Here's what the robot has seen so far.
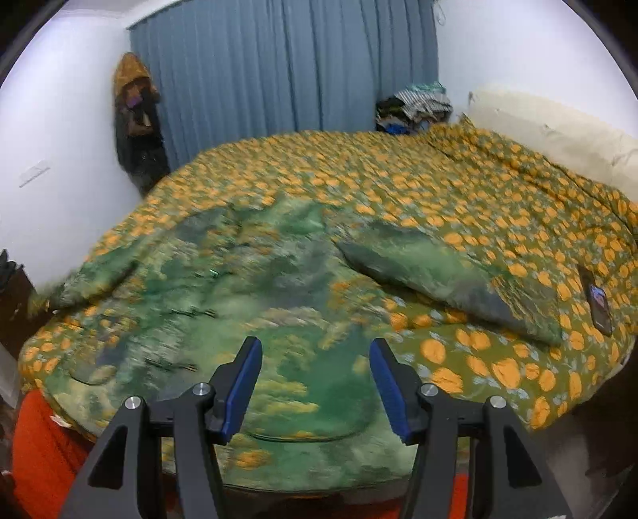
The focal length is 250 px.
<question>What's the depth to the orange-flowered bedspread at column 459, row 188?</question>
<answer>73.7 centimetres</answer>
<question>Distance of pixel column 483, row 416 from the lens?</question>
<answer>6.2 centimetres</answer>
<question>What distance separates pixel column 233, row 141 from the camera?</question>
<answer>218.5 centimetres</answer>
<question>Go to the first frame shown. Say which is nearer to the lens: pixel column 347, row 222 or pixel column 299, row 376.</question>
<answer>pixel column 299, row 376</answer>
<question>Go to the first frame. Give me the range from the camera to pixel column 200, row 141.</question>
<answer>215.7 centimetres</answer>
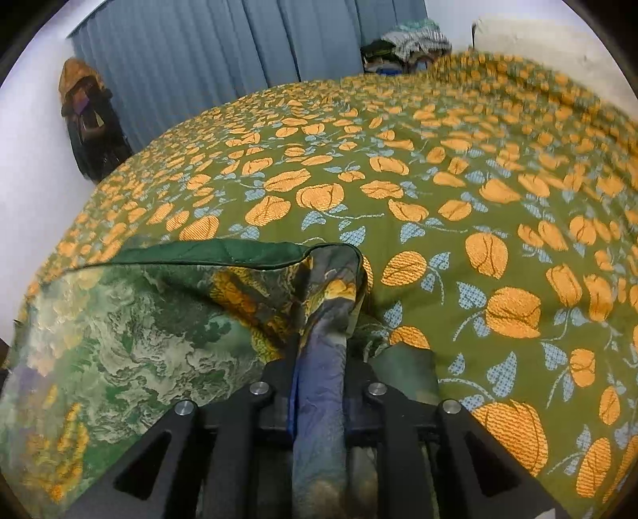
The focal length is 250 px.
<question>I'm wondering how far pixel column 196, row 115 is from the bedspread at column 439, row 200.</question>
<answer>226.5 centimetres</answer>
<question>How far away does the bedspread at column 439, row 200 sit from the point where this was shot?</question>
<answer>18.9 centimetres</answer>
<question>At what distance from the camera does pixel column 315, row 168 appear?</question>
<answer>26.5 centimetres</answer>
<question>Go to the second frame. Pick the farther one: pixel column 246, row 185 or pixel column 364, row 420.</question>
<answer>pixel column 246, row 185</answer>
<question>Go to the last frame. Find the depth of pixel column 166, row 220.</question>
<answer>25.8 centimetres</answer>
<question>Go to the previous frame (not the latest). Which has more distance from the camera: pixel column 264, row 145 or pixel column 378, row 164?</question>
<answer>pixel column 264, row 145</answer>
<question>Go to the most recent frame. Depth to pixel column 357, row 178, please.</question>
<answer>23.3 centimetres</answer>
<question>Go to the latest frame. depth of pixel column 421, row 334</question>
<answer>12.3 centimetres</answer>
